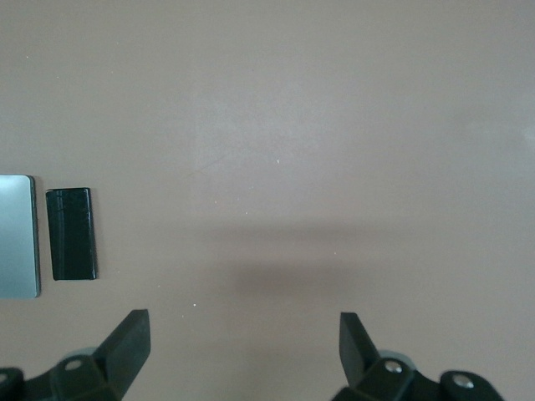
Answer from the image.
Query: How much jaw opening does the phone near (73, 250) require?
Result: 2.9 in
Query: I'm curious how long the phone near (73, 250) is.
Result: 6.1 in
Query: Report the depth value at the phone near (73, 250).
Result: 21.4 in
